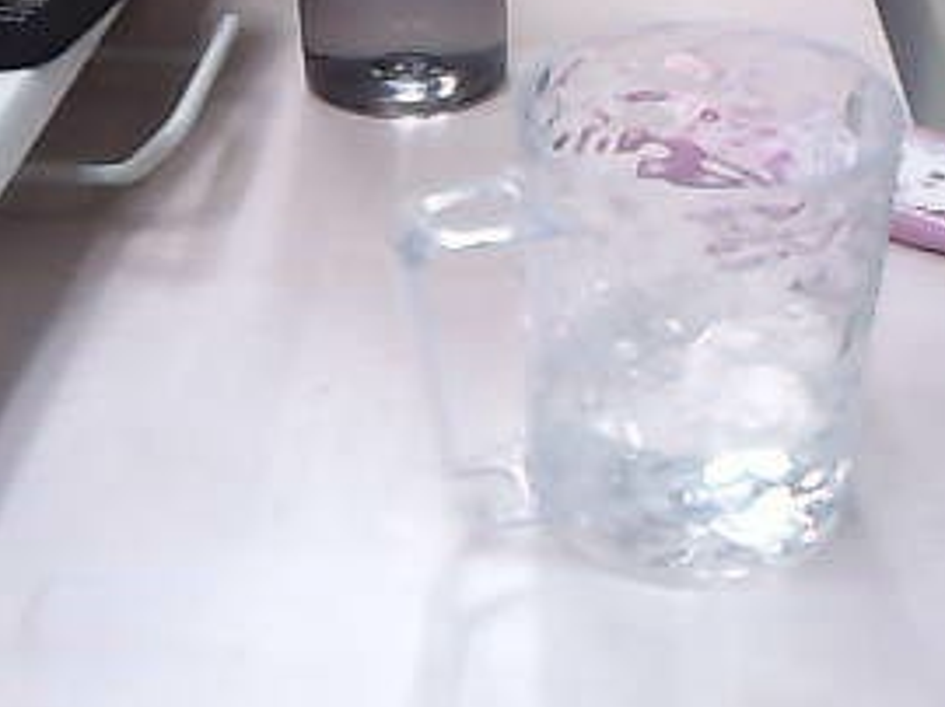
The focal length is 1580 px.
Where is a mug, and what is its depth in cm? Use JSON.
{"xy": [708, 295], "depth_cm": 29.8}
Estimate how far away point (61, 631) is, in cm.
32.9
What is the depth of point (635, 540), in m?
0.342
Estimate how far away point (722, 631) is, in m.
0.327
